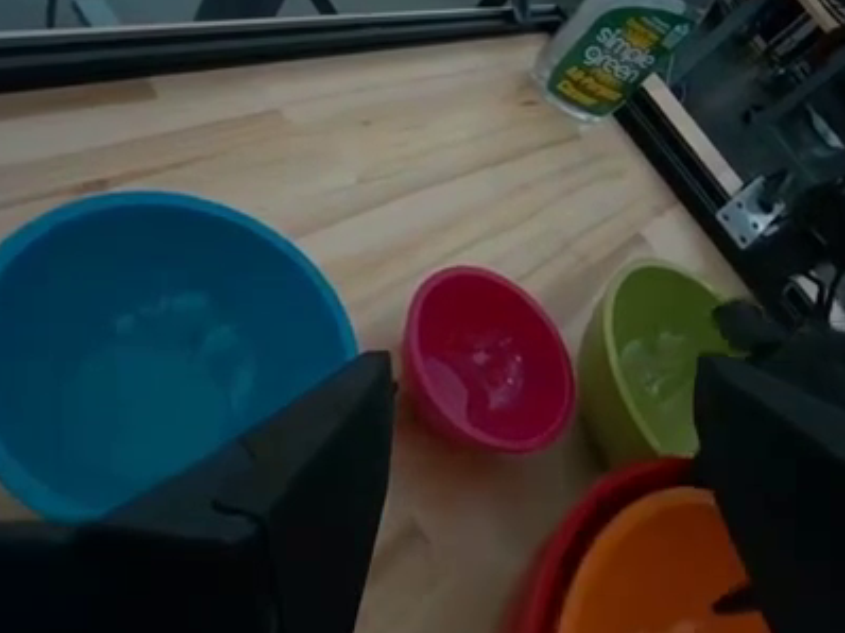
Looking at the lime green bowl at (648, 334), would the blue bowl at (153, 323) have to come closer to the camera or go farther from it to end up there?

Farther.

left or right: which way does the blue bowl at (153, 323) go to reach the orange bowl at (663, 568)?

Right.

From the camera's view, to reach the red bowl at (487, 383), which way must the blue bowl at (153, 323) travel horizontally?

Right.

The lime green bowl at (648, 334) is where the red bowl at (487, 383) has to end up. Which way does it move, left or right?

Right.

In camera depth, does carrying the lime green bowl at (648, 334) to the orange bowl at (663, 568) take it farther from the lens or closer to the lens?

Closer.

